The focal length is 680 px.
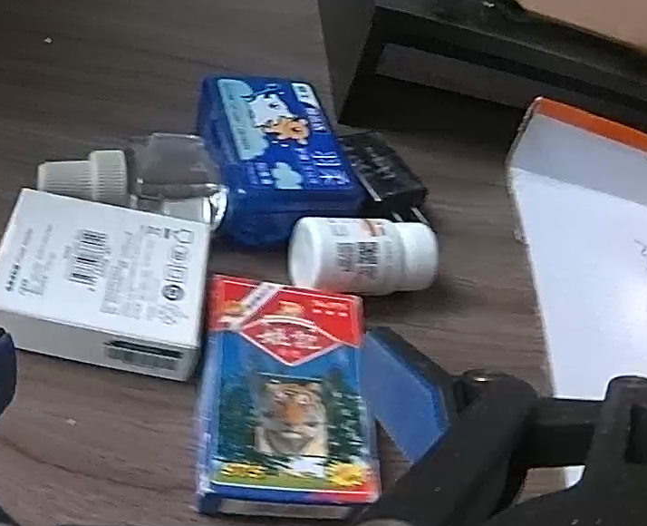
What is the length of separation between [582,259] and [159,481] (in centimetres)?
24.8

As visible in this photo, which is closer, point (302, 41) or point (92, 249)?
point (92, 249)

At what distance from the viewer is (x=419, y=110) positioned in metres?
0.401

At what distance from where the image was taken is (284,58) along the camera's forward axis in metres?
0.397

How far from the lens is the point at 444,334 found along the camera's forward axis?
0.953 ft

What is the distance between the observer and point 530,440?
0.332 feet

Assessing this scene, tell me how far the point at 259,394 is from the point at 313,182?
0.319ft

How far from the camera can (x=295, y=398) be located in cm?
22.7

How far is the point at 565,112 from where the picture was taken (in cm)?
35.9

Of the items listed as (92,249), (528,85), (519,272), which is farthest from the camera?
(528,85)

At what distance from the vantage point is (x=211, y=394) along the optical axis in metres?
0.218

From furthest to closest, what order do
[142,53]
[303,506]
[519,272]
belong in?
[142,53]
[519,272]
[303,506]

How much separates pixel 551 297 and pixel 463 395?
234 millimetres

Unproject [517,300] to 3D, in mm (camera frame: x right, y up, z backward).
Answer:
(94, -19, -317)

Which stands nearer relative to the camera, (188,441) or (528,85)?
(188,441)

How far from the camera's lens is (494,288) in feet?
1.046

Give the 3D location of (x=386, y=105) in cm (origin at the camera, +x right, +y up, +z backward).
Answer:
(3.9, 9.2, -39.3)

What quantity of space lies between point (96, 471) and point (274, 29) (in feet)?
1.015

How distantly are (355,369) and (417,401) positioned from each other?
0.127 m

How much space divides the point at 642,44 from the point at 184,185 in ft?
0.956

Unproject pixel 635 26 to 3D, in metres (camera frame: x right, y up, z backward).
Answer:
(0.196, 0.134, -0.363)

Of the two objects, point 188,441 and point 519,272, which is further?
point 519,272

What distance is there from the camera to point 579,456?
0.102 metres
